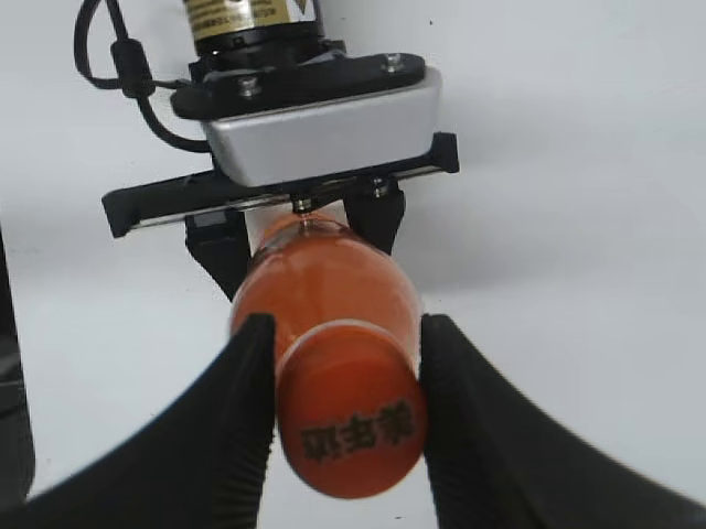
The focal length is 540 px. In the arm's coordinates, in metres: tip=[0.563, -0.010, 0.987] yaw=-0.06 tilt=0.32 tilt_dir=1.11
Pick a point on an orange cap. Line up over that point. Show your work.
Orange cap: at (352, 424)
Where the gripper would land: (350, 358)
Error right in the image: about -0.003 m
Error up in the image: about -0.006 m
Image right, in the arm's axes = (cos(yaw), sin(yaw)) = (cos(-0.06), sin(-0.06)) = (0.998, -0.060)
Image up, in the arm's axes = (-sin(yaw), cos(yaw)) = (0.060, 0.998)
Move = error right * image right + error up * image up = -0.003 * (0.998, -0.060) + (-0.006) * (0.060, 0.998) = (-0.003, -0.006) m
New position = tip + move = (0.563, -0.010) + (-0.003, -0.006) = (0.560, -0.016) m
Distance to move = sqrt((-0.003)^2 + (-0.006)^2) = 0.007 m
Lined up before the move (within 0.02 m)? 0.007 < 0.02, so yes
